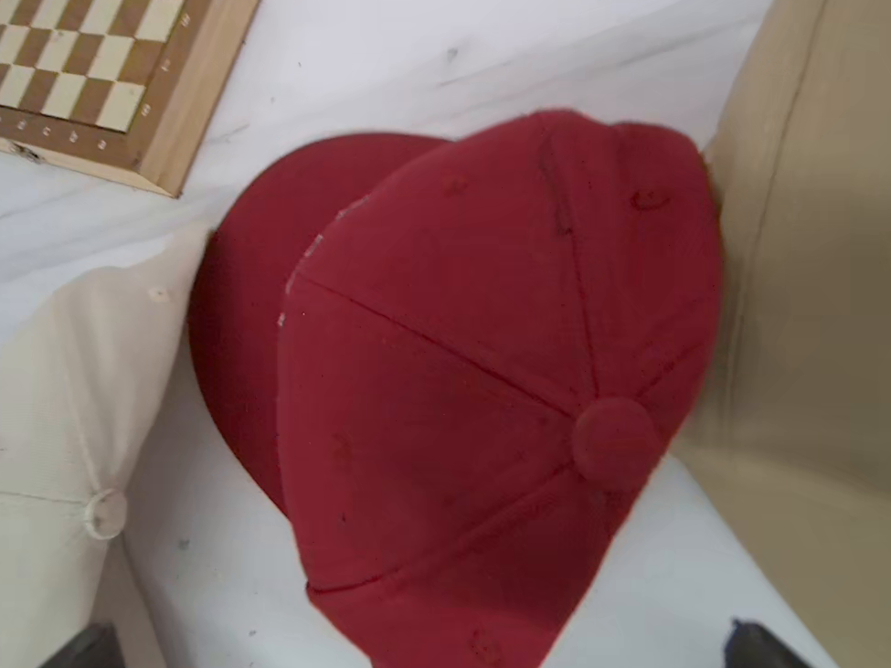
In the eye-in-hand camera, the up/down gap between the gripper's aim and the dark red baseball cap near (480,362) is 0.022 m up.
To aim the arm at the chessboard near (90,49), jog it 0.188 m to the left and 0.058 m up.
Centering the tool tip on the dark red baseball cap near (480,362) calls for a sideways translation of 0.011 m to the right.
The chessboard near (90,49) has a depth from the camera of 0.342 m.
